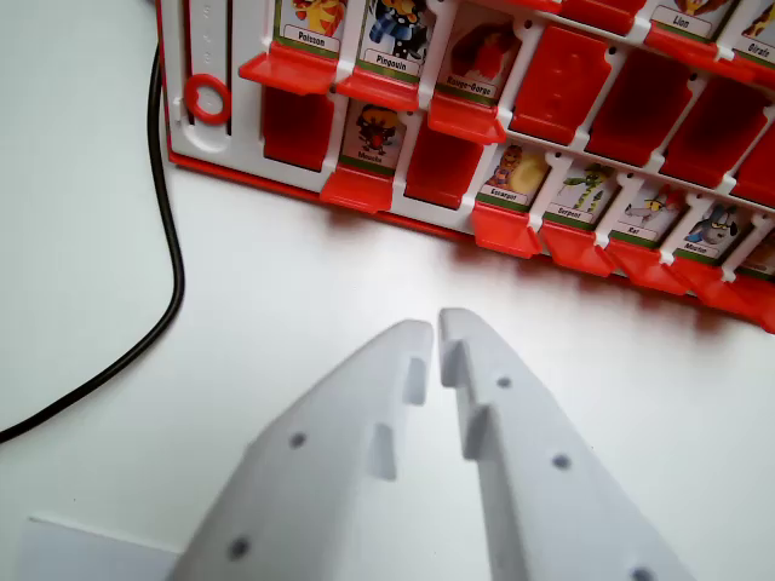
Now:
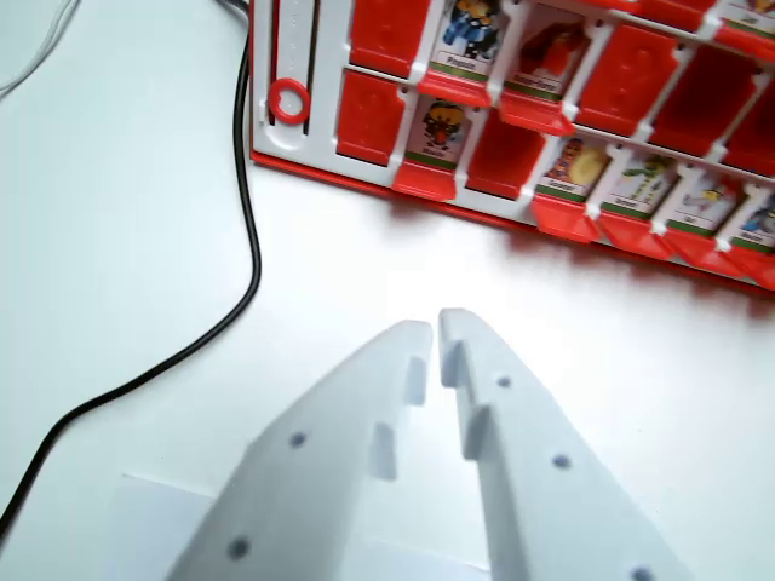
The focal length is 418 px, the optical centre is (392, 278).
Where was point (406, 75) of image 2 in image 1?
[332, 74]
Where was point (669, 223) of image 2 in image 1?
[612, 234]
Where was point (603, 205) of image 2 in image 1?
[546, 215]
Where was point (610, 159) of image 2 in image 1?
[550, 167]
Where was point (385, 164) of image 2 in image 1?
[318, 169]
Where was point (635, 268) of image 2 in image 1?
[581, 280]
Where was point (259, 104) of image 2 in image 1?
[175, 102]
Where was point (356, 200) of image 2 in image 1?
[289, 206]
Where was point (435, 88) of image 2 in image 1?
[364, 89]
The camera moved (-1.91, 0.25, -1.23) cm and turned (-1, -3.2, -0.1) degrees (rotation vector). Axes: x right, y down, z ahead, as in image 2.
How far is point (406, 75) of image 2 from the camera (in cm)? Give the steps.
Match in image 1: (332, 74)
Lens distortion: small
Corrected for the turn = (332, 74) rotated by (1, 3.2, 0.1) degrees = (356, 66)
Disparity in x = 356 − 406 = -50 px
Pixels from centre = 356 − 392 = -36 px
Depth = (focal length × move right − pixels from centre × move ahead) / disparity = (418 × (-1.91) − (-36) × (-1.23)) / (-50) = (-798.38 − 44.28) / (-50) = -842.66 / (-50) = 16.9 cm
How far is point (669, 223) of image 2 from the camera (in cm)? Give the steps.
Match in image 1: (612, 234)
Lens distortion: small
Corrected for the turn = (612, 234) rotated by (1, 3.2, 0.1) degrees = (643, 225)
Disparity in x = 643 − 669 = -26 px
Pixels from centre = 643 − 392 = 251 px
Depth = (focal length × move right − pixels from centre × move ahead) / disparity = (418 × (-1.91) − 251 × (-1.23)) / (-26) = (-798.38 − (-308.73)) / (-26) = -489.65 / (-26) = 18.8 cm
